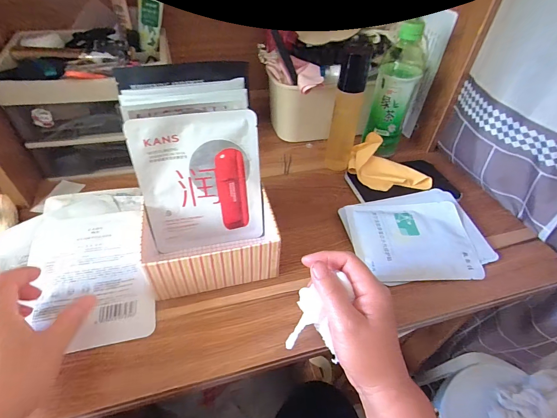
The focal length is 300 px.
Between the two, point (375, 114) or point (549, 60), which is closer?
point (549, 60)

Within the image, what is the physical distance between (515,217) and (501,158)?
9.0cm

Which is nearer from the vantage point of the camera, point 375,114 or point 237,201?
point 237,201

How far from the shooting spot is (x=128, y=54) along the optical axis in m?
0.436

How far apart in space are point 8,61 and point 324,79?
1.437 ft

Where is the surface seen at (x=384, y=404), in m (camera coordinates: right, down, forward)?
(0.086, 0.158, 0.246)

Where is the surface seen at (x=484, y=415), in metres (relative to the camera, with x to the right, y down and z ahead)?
(0.352, 0.353, 0.520)

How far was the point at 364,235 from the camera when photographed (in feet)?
1.318

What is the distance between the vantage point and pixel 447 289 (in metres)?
0.371

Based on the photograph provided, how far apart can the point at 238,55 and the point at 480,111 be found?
0.415 m

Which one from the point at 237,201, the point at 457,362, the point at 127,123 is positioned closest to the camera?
the point at 127,123

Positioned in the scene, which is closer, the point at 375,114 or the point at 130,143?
the point at 130,143

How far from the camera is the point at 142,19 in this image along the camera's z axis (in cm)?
45.5

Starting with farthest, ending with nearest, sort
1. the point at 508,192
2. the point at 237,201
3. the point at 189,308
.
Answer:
the point at 508,192 → the point at 237,201 → the point at 189,308

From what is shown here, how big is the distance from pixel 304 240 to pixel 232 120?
182mm

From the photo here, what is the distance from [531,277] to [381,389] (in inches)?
9.85

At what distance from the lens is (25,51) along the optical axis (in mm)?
421

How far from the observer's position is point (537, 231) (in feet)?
1.380

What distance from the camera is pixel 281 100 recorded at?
0.537 m

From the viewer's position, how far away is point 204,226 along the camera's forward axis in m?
0.379

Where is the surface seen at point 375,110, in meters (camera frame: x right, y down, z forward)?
(0.161, -0.164, 0.507)

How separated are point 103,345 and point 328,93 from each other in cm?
43.8

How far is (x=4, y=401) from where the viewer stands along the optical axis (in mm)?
210
